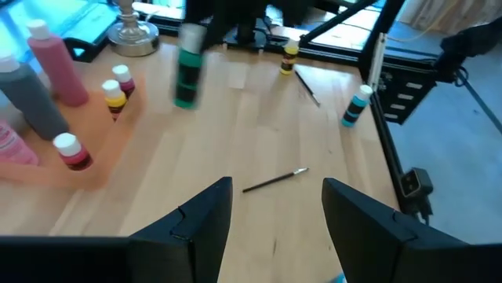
The darker pink bottle at (x=45, y=43) width? 5.0 centimeters.
